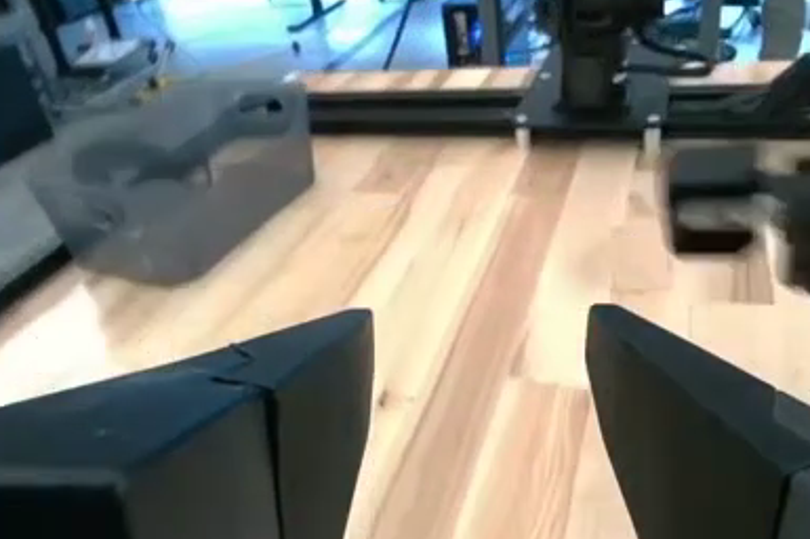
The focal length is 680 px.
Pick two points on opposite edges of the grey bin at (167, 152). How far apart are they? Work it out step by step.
Physical size ≈ 20.1 cm
Edge pixels: (56, 228), (308, 139)
Size in pixels = √((308 − 56)² + (228 − 139)²) = 267 px
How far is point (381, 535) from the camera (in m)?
0.29
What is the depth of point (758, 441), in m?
0.06
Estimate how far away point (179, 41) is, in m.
4.49
